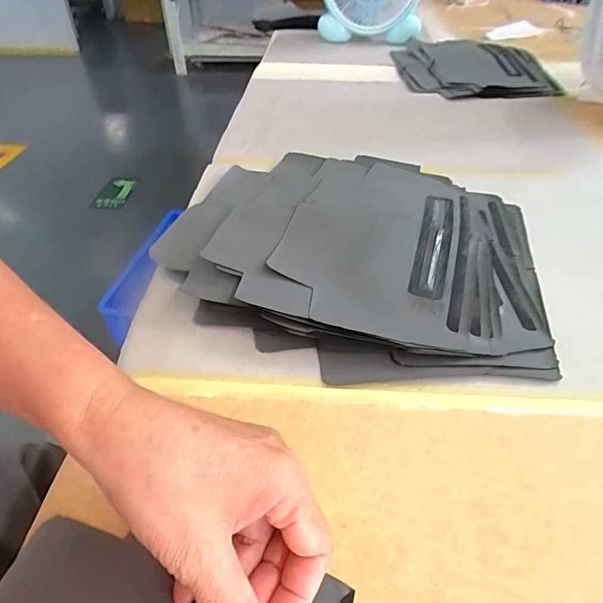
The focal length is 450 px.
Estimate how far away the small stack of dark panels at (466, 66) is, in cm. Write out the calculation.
Edge pixels: (397, 72), (546, 72)
Actual size ~ 27.4 cm
Apparent size = 546 - 397 = 149 px
Depth = focal length * actual size / apparent size = 450 * 27.4 / 149 = 82.8 cm
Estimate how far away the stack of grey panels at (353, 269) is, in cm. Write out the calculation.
Edge pixels: (150, 255), (533, 258)
Actual size ~ 36.8 cm
Apparent size = sqrt((533 - 150)**2 + (258 - 255)**2) = 383 px
Depth = focal length * actual size / apparent size = 450 * 36.8 / 383 = 43.2 cm
